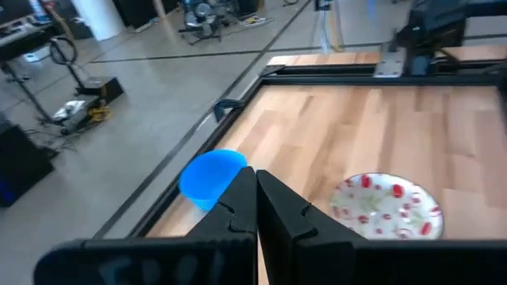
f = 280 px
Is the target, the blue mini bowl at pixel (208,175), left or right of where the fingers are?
Confirmed: left.
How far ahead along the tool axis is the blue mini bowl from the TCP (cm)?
Approx. 36.7cm.
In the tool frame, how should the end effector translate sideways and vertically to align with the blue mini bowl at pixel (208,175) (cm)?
Shift 5.7cm left and 20.0cm down.
